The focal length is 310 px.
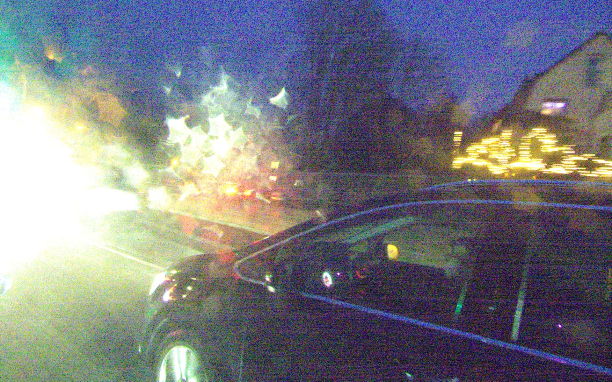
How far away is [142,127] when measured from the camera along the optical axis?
21.6 meters

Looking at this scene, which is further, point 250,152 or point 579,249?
point 250,152

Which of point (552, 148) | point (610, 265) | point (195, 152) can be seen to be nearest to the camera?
point (610, 265)

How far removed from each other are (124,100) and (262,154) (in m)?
42.5

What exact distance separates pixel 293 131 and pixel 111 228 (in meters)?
25.5

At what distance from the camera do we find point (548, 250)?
3.83 feet

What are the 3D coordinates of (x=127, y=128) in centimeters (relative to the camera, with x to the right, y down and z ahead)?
(-1196, -452, 2087)

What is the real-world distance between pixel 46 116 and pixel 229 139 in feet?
72.6

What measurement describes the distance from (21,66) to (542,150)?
54.8ft

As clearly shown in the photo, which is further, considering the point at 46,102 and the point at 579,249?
the point at 46,102

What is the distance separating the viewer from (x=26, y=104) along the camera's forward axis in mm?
24168

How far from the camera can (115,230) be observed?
8.77 m

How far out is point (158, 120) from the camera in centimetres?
2178

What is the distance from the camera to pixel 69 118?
27.3 m

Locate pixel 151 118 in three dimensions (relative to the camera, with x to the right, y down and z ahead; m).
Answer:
(-10.71, -5.35, 21.59)

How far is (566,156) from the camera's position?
12.4 metres

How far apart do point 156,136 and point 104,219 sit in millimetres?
14261

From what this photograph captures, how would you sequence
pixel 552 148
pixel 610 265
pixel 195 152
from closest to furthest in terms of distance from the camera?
pixel 610 265
pixel 552 148
pixel 195 152

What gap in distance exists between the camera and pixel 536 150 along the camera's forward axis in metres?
12.7

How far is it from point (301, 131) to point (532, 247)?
1047 inches

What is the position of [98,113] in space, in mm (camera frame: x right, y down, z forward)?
(-13355, -5324, 20140)

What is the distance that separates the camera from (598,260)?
1.11 meters

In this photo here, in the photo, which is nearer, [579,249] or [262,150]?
[579,249]
